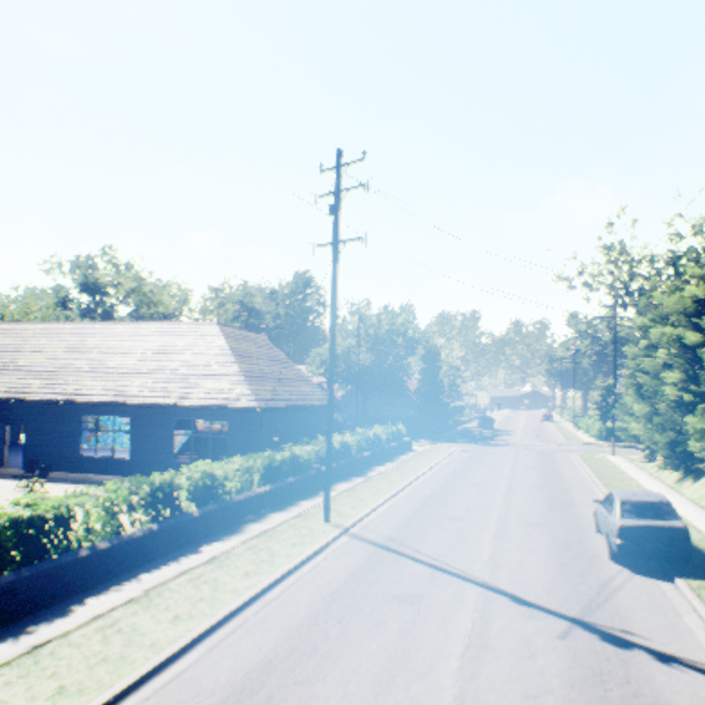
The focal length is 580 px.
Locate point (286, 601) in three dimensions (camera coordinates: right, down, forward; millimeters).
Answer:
(-1277, 5078, 11724)

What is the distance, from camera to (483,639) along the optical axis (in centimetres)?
979

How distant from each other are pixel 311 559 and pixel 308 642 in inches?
194

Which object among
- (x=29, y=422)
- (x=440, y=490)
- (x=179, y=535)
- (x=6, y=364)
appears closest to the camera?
(x=179, y=535)

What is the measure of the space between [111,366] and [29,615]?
21.4 metres

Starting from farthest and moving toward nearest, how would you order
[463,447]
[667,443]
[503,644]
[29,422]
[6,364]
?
[463,447] → [6,364] → [29,422] → [667,443] → [503,644]

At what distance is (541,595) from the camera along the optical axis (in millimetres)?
11938

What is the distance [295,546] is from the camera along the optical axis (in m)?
15.4

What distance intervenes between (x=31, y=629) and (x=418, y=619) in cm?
665

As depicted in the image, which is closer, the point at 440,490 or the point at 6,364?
the point at 440,490

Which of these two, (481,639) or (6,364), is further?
(6,364)

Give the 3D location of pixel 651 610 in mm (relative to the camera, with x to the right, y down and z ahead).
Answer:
(6110, 5286, 11114)

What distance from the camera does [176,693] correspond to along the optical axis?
8179mm

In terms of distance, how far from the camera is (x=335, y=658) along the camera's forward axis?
9.12 m

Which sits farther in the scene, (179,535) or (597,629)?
(179,535)

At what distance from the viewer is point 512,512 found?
67.5 ft

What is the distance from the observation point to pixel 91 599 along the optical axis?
11571 mm

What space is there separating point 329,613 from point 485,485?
17.2 meters

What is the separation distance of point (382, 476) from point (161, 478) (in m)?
14.6

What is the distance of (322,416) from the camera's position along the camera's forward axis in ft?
113

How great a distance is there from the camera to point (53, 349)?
109 ft

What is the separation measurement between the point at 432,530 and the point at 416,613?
22.6 feet

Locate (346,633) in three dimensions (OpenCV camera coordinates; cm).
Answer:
(-7, 499, 1008)
